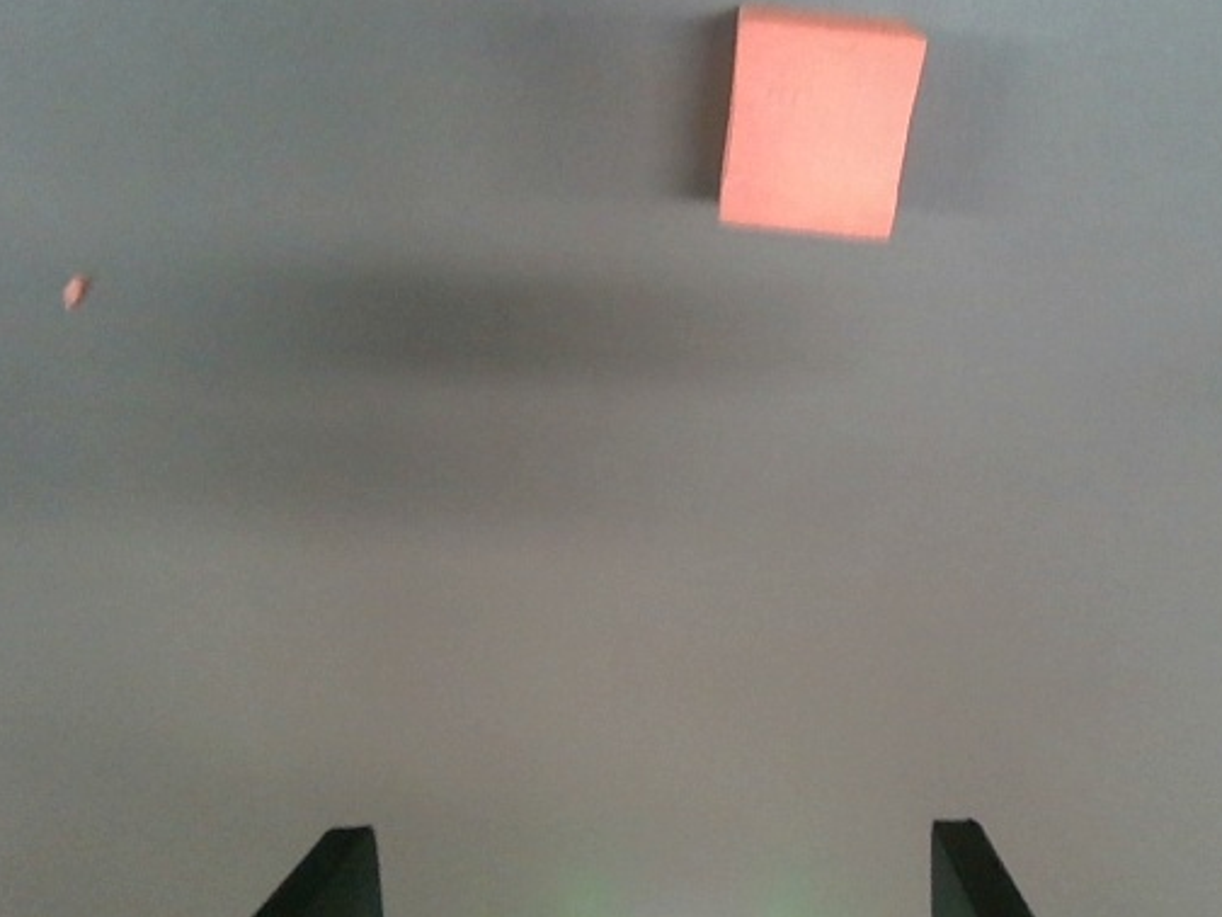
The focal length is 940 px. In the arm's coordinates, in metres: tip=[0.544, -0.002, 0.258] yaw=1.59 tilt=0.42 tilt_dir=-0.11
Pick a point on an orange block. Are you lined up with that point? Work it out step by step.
Orange block: pixel (823, 81)
Going straight down, the gripper lands at: (720, 309)
Error right in the image ≈ 0.036 m
Error up in the image ≈ 0.096 m
Image right, in the arm's axes = (cos(yaw), sin(yaw)) = (cos(1.59), sin(1.59)) = (-0.019, 1.000)
Image up, in the arm's axes = (-sin(yaw), cos(yaw)) = (-1.000, -0.019)
Move = error right × image right + error up × image up = 0.036 × (-0.019, 1.000) + 0.096 × (-1.000, -0.019) = (-0.097, 0.034) m
Target = tip + move = (0.544, -0.002) + (-0.097, 0.034) = (0.447, 0.032) m
Length of the move = √((-0.097)² + 0.034²) = 0.103 m
Lined up (within 0.02 m)? 0.103 ≥ 0.02, so no
